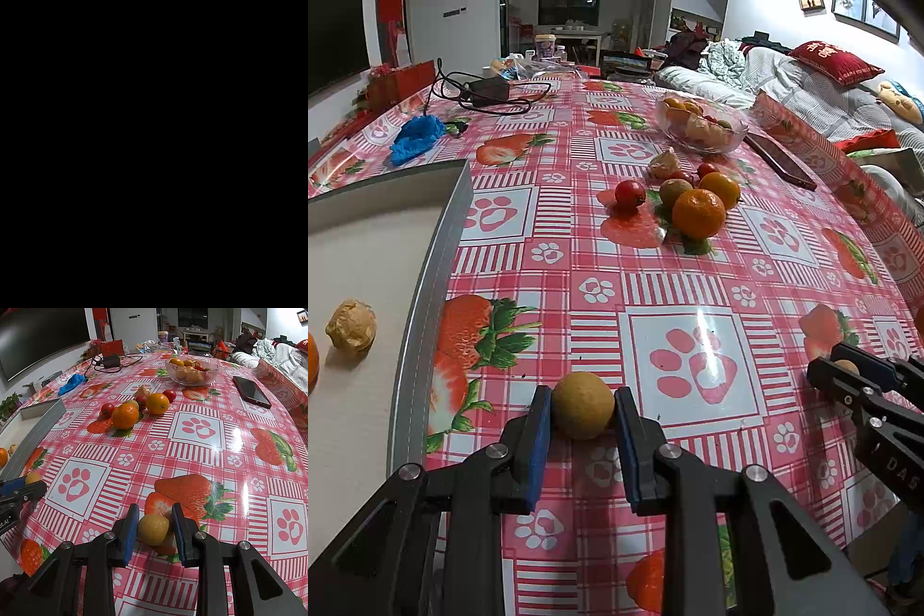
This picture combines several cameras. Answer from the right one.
The depth of the round yellow-brown fruit located at (582,414) is 9.9 cm.
The image puts the green-brown fruit located at (672,191) at a depth of 20.6 cm.
The blue cloth located at (416,136) has a depth from the camera of 25.9 cm.
